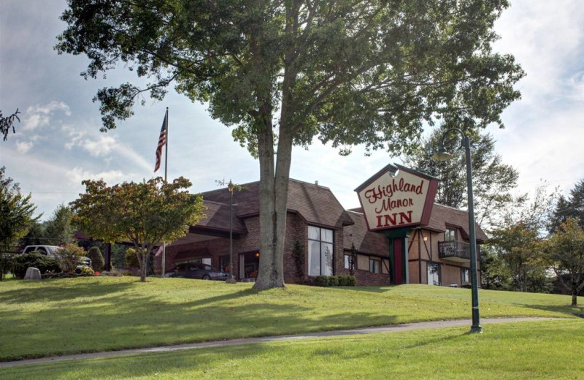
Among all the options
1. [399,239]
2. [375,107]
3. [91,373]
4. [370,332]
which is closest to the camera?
[91,373]

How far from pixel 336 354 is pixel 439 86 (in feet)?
65.2

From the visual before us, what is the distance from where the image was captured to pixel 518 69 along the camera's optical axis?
91.5 ft

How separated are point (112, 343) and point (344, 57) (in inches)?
578

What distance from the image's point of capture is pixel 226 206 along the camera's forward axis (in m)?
41.5

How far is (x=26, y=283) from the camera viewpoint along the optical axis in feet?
92.7

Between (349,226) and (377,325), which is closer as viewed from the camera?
(377,325)

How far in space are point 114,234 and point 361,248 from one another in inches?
792

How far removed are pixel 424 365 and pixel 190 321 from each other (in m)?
9.36

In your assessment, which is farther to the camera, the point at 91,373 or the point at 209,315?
the point at 209,315

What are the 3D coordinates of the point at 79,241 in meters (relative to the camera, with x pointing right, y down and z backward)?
(-22.85, 5.55, -65.81)

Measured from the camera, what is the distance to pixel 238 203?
137 ft

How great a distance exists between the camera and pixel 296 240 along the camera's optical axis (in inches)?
1577

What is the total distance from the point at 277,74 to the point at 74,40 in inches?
351

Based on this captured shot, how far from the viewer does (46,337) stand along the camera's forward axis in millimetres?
15953

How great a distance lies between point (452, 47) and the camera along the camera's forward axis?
2691cm

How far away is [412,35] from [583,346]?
15629mm

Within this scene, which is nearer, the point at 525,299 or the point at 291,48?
the point at 291,48

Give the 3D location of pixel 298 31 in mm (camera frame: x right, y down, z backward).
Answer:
(258, -6613, -25438)

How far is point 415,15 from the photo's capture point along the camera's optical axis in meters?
25.6

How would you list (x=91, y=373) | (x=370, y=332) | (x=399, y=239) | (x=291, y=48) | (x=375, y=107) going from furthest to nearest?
1. (x=399, y=239)
2. (x=375, y=107)
3. (x=291, y=48)
4. (x=370, y=332)
5. (x=91, y=373)

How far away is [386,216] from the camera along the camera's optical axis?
42750 mm

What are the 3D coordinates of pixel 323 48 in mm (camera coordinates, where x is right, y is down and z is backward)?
(1238, -5507, -23812)
